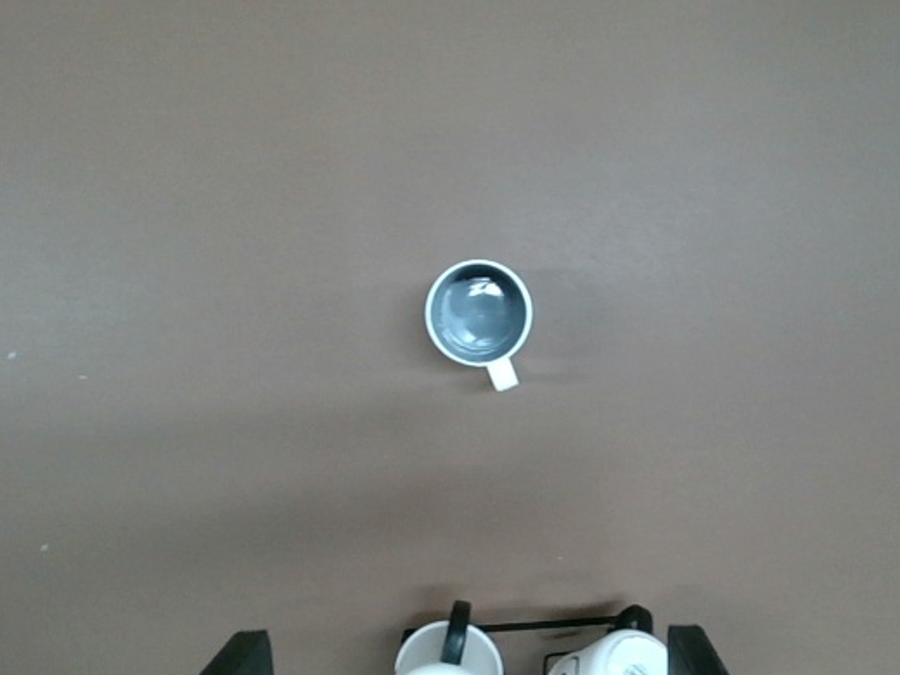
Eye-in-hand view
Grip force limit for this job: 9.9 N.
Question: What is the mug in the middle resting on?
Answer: It is resting on a plain brownish surface.

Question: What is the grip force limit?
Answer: The grip force limit is 9.9 N.

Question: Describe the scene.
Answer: A mug with a grey-blue inside stands upright on a plain brownish surface near the middle of the view. At the bottom edge, two more white items sit by a thin black rack, partly cut off by the frame. Dark gripper fingers show at the bottom on either side of them.

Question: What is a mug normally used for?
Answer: A mug is normally used for drinking hot drinks such as coffee or tea.

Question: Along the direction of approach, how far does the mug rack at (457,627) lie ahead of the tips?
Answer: 36.1 cm

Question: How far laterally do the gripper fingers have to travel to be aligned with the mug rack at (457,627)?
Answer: left by 3.2 cm

